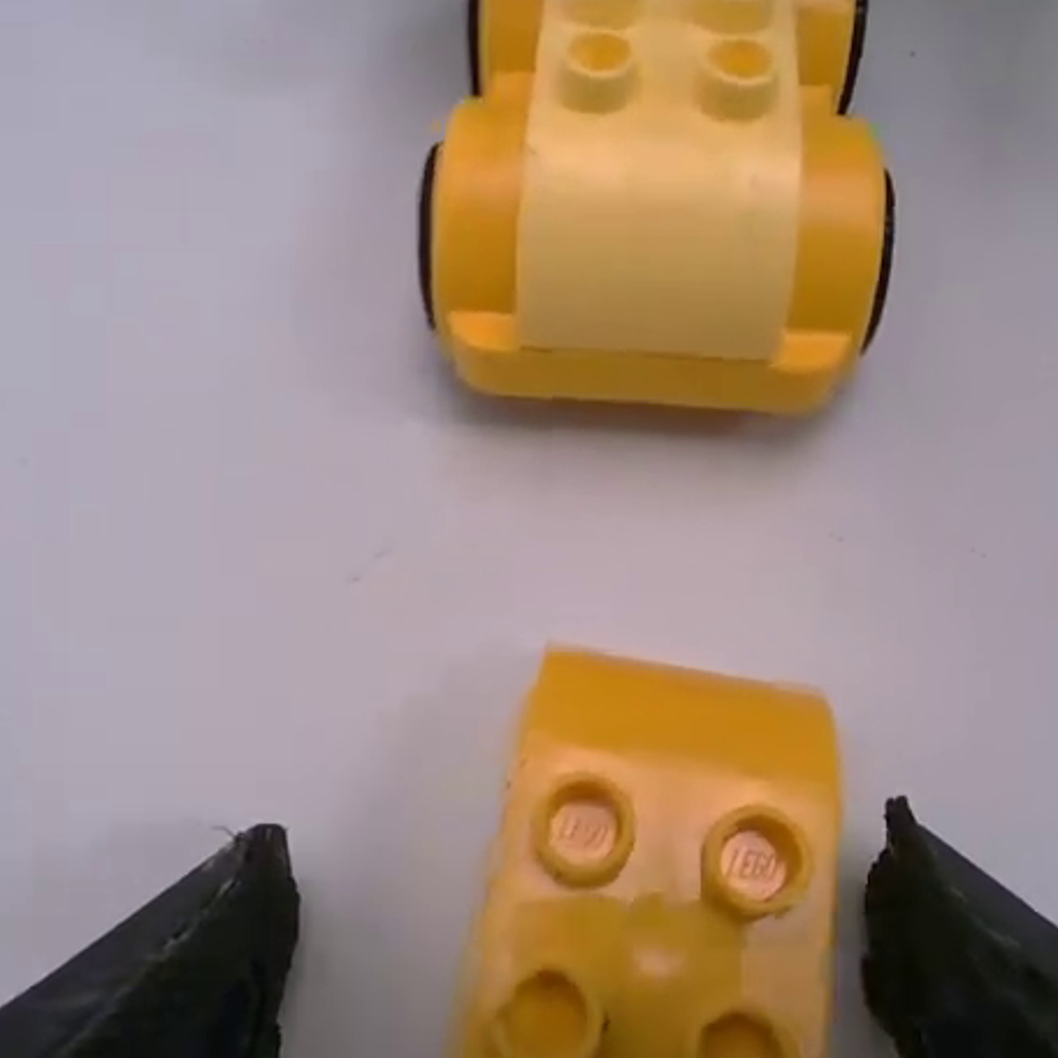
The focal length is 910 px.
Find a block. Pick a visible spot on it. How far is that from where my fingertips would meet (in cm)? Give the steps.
Where the fingertips would meet: pixel (576, 878), depth ≈ 9.5 cm
Block: pixel (664, 973), depth ≈ 7.8 cm
Ahead = object depth - fingertip depth = 7.8 - 9.5 = -1.7 cm
Right of the fingertips ≈ 0.8 cm
Down from the fingertips ≈ 0.2 cm
Distance = sqrt(ahead^2 + right^2 + down^2) = sqrt((-1.7)^2 + 0.8^2 + 0.2^2) = 1.9 cm
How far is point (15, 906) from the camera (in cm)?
10.1
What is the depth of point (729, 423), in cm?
13.1
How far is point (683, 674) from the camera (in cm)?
9.6
